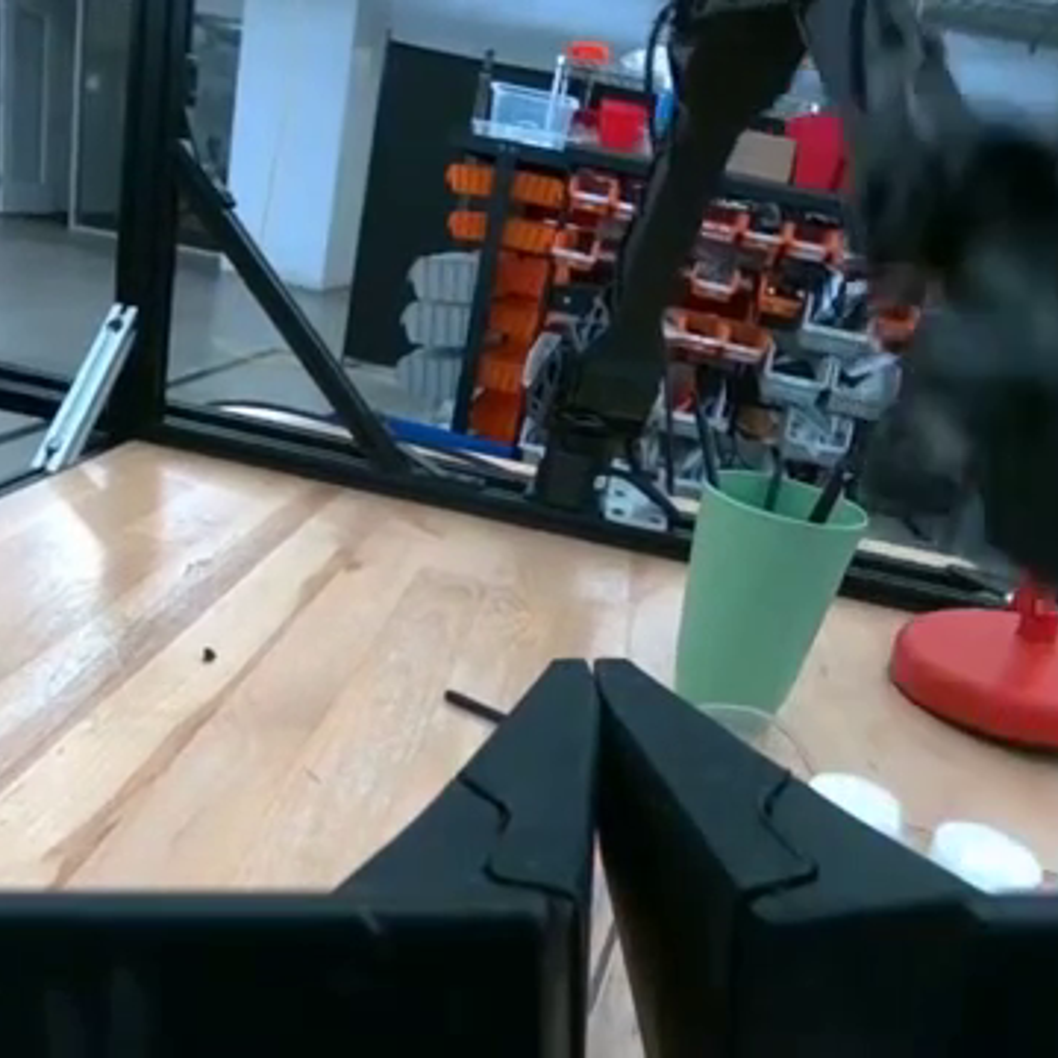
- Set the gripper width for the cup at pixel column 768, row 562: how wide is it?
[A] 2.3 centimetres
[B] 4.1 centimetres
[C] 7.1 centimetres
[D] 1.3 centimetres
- C
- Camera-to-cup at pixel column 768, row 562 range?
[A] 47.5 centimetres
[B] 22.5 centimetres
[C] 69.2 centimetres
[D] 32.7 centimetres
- A
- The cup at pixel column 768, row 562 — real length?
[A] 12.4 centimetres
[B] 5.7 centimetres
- A
